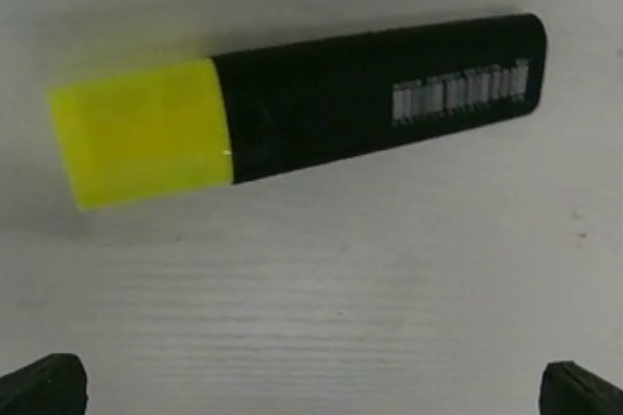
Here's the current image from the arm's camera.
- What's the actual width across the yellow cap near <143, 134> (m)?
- About 0.031 m
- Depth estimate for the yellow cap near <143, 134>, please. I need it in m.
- About 0.144 m
